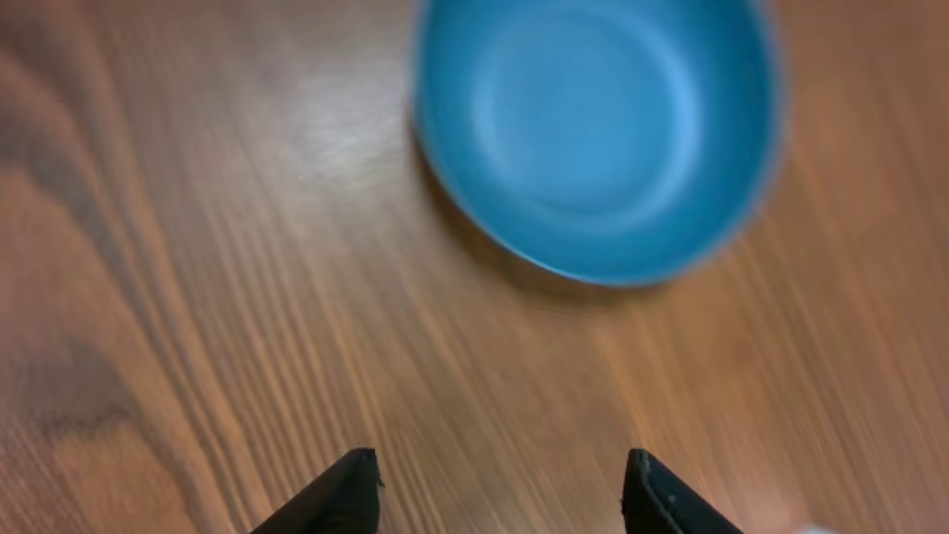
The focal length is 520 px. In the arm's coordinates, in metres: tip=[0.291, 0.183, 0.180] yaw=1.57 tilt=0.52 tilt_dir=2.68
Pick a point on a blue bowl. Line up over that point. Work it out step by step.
Blue bowl: at (597, 103)
Where the gripper would land: (414, 351)
Gap right in the image ≈ 0.104 m
Gap up in the image ≈ 0.146 m
Image right, in the arm's axes = (cos(yaw), sin(yaw)) = (cos(1.57), sin(1.57)) = (0.001, 1.000)
Image up, in the arm's axes = (-sin(yaw), cos(yaw)) = (-1.000, 0.001)
Move = gap right × image right + gap up × image up = 0.104 × (0.001, 1.000) + 0.146 × (-1.000, 0.001) = (-0.146, 0.104) m
Goal = tip + move = (0.291, 0.183) + (-0.146, 0.104) = (0.145, 0.287) m
Length of the move = √((-0.146)² + 0.104²) = 0.179 m
Lined up before the move (within 0.02 m)? 0.179 ≥ 0.02, so no
